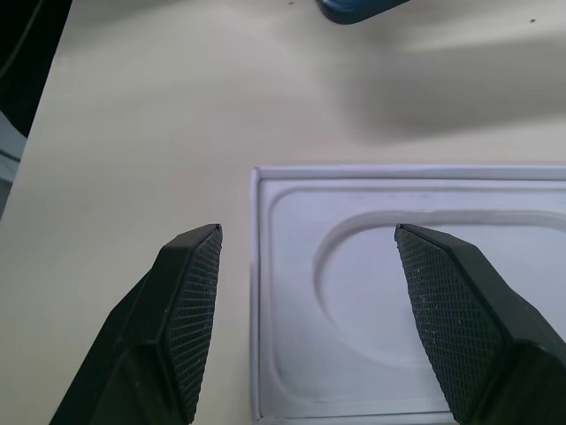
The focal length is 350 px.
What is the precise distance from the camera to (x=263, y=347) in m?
0.123

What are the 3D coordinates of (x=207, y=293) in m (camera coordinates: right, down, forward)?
(-0.017, 0.019, 0.083)

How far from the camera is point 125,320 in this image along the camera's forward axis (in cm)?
6.0

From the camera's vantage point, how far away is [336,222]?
0.146m

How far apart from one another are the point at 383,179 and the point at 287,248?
0.056m

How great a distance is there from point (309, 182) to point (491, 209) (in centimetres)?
8.0

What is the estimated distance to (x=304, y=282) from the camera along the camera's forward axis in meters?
0.135

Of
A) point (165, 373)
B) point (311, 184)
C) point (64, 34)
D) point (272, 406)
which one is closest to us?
point (165, 373)

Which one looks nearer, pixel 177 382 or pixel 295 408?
pixel 177 382

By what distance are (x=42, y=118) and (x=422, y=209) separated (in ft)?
0.682

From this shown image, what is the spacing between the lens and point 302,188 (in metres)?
0.154

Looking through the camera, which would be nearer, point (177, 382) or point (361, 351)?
point (177, 382)

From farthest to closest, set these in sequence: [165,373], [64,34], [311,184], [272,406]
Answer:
[64,34]
[311,184]
[272,406]
[165,373]

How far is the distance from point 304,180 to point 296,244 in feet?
0.105

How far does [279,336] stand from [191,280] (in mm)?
65

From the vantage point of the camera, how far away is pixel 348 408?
0.113m

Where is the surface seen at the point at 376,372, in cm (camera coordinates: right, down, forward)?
(3.4, 5.5, 12.0)

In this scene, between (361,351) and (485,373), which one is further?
(361,351)

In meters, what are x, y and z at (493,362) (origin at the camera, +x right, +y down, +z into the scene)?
(0.037, 0.026, 0.059)

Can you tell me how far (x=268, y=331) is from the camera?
4.97 inches

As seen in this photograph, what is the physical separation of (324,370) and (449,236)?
0.217 ft

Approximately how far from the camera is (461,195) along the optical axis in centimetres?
15.7

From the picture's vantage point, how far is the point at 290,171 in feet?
0.515
